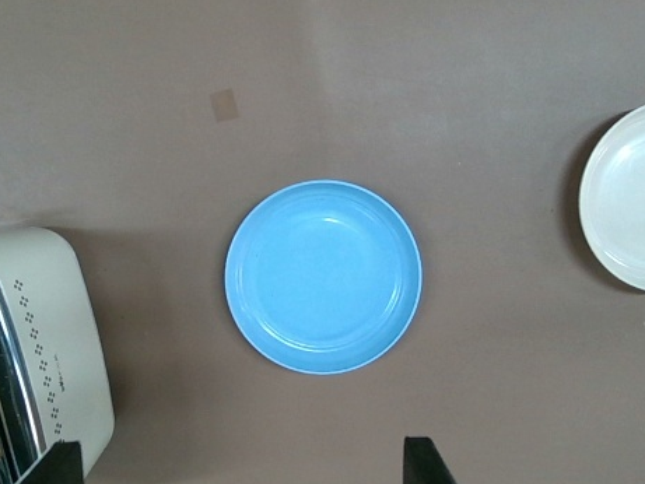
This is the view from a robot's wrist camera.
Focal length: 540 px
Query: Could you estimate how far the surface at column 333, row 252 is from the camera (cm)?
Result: 56.3
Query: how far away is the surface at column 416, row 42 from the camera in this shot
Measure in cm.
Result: 56.0
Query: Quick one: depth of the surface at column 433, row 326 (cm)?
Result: 59.0
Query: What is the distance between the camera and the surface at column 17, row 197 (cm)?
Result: 53.4
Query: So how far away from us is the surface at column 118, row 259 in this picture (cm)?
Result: 55.0
